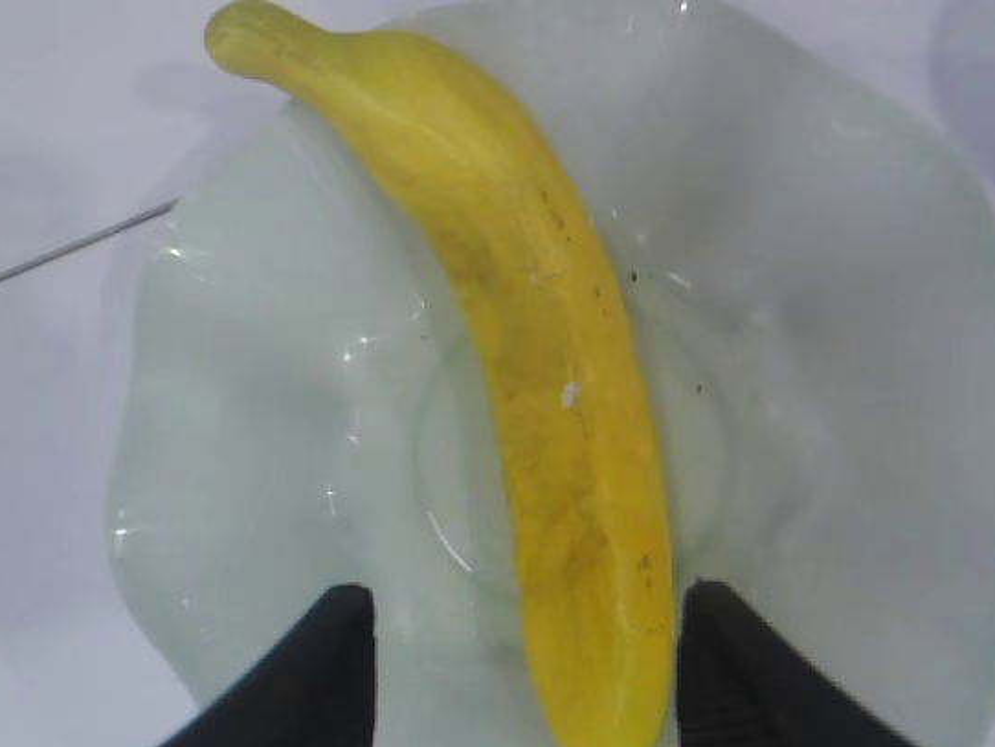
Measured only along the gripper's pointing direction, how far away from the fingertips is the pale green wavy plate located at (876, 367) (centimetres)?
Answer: Still 13.5 cm.
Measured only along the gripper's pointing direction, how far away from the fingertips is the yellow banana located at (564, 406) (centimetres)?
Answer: Still 10.1 cm.
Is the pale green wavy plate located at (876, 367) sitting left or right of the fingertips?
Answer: I'd say right.
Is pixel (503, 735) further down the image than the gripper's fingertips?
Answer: Yes.
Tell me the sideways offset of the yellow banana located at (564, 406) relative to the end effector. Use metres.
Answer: Should be 0.010 m to the right.
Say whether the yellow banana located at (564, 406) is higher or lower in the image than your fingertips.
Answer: In the image, the yellow banana located at (564, 406) appears higher than the fingertips.
